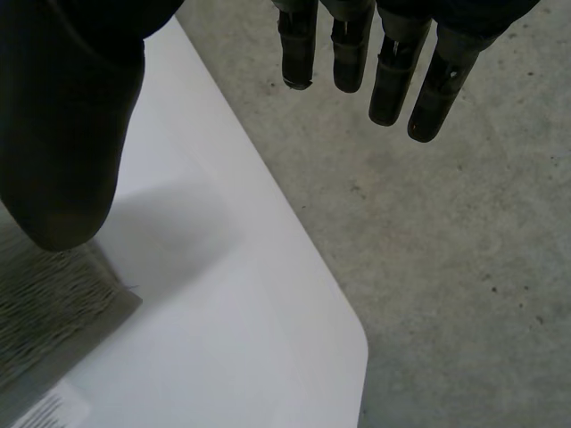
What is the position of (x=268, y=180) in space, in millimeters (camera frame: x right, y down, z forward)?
(-22, -48, 555)

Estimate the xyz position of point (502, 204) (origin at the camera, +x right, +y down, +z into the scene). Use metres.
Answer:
(0.306, -0.009, 0.484)

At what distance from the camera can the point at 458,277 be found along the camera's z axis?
0.53 m

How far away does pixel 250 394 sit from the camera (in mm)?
299

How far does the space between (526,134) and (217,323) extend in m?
0.45

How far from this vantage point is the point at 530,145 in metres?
0.45

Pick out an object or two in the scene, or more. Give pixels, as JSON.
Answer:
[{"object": "white label", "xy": [45, 415]}]

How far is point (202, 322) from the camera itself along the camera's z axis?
293 mm

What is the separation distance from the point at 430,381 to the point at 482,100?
456mm

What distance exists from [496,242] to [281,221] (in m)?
0.31

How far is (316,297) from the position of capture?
49.6cm

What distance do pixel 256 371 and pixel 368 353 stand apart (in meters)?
0.36

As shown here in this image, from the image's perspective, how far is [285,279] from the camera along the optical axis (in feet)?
1.45

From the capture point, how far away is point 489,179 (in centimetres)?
48.0

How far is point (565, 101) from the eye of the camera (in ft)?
1.41

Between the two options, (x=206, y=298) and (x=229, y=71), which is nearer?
(x=206, y=298)

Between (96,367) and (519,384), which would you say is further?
(519,384)

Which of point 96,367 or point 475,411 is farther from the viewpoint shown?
point 475,411
